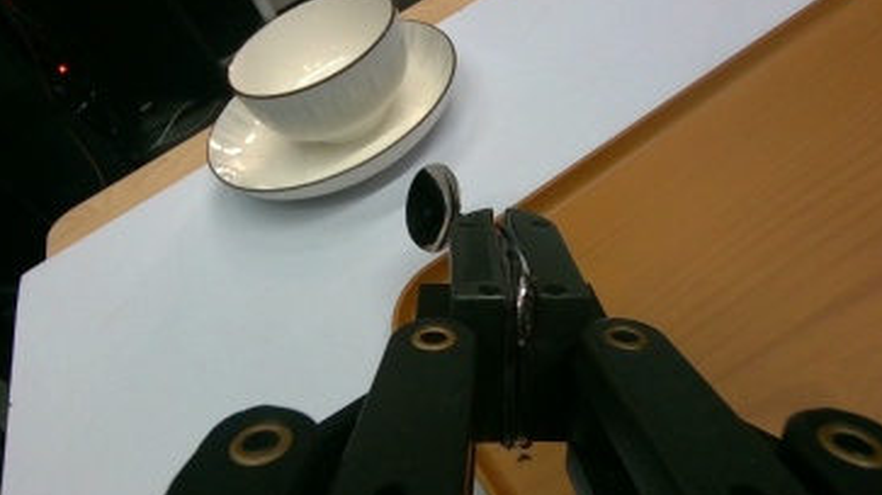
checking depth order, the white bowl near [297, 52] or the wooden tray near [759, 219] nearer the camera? the wooden tray
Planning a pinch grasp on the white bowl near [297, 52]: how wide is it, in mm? 102 millimeters
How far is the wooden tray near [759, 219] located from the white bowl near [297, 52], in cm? 30.4 centimeters
